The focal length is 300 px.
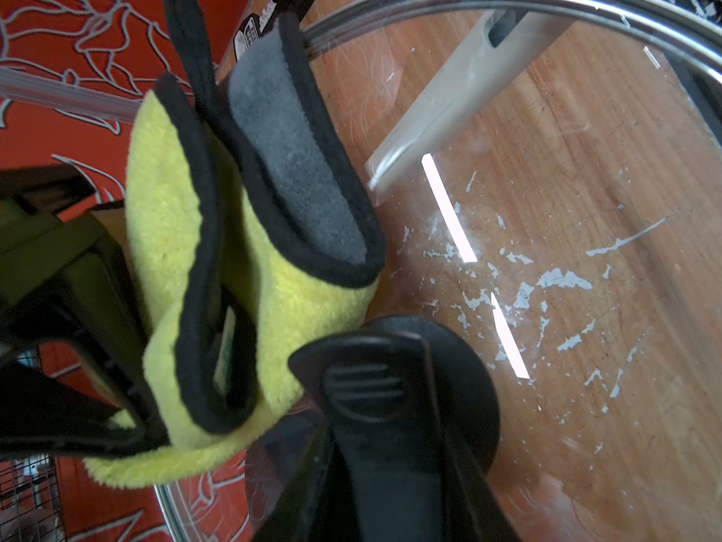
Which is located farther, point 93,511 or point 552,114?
point 93,511

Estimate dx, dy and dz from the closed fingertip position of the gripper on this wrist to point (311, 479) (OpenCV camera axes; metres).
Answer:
(-0.020, -0.001, -0.021)

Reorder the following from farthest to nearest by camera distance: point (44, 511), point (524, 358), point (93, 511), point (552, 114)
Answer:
point (93, 511), point (44, 511), point (524, 358), point (552, 114)

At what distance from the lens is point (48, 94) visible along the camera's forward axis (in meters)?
0.606

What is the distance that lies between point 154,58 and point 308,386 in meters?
0.795

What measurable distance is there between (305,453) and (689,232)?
0.261 m

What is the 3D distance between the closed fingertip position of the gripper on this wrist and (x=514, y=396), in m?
0.228

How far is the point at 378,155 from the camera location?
8.64 inches

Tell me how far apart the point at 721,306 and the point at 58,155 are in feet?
3.038

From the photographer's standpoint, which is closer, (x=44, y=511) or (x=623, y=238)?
(x=623, y=238)

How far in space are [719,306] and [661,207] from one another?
0.068 meters

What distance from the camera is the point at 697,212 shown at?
177mm

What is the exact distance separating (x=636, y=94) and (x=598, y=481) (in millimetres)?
278

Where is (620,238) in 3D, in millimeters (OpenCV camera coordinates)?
(191, -22, 206)

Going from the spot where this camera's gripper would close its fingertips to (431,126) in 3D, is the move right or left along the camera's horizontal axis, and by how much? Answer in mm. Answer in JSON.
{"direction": "right", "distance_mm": 34}

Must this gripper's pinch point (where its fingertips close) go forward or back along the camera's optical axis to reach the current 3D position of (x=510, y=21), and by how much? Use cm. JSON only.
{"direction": "forward", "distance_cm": 3.8}

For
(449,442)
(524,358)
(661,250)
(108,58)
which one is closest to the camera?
(449,442)

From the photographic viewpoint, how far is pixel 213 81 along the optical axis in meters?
0.105

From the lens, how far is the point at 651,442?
0.678 feet

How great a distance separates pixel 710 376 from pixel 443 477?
0.773 feet

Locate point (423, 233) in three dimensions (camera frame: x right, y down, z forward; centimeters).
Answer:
(6.9, -3.8, 32.0)

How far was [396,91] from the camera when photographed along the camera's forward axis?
324 millimetres

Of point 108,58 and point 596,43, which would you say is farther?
point 108,58

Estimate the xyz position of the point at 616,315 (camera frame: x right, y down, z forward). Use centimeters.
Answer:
(19.2, 3.2, 21.2)

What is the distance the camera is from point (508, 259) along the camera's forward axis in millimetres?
262

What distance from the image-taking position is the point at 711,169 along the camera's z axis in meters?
0.170

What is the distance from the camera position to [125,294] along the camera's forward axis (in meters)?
0.118
